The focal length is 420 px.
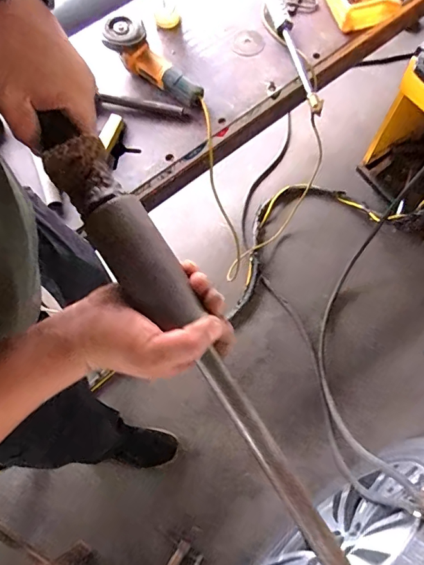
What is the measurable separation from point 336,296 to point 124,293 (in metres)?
1.299

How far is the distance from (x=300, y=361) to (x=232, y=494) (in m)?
0.460

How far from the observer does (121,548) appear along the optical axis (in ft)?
3.867

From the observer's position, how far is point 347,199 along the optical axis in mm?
1560

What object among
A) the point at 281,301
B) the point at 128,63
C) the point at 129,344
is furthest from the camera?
the point at 281,301

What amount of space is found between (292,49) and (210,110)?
295mm

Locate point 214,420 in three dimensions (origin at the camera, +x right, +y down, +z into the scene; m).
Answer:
(0.009, 0.446, 1.355)

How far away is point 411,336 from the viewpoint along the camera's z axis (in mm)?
1404

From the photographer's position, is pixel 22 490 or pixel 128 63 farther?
pixel 22 490

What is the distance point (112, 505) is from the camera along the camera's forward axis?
4.090 ft

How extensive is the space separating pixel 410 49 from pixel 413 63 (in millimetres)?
1029

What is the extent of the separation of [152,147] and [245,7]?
1.741 feet

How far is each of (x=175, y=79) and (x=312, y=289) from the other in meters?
0.884

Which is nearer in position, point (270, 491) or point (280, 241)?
point (270, 491)

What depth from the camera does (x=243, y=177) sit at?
5.561ft

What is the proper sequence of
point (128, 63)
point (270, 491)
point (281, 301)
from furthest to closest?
point (281, 301)
point (270, 491)
point (128, 63)

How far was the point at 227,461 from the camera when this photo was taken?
1264mm

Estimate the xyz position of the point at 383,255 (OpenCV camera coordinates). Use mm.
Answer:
(612, -97, 1497)

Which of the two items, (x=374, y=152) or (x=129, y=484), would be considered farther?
(x=374, y=152)

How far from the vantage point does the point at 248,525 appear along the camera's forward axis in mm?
1173

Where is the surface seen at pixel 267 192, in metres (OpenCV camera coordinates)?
(0.213, -0.346, 1.609)

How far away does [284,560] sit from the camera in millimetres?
992

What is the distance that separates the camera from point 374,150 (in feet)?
5.046
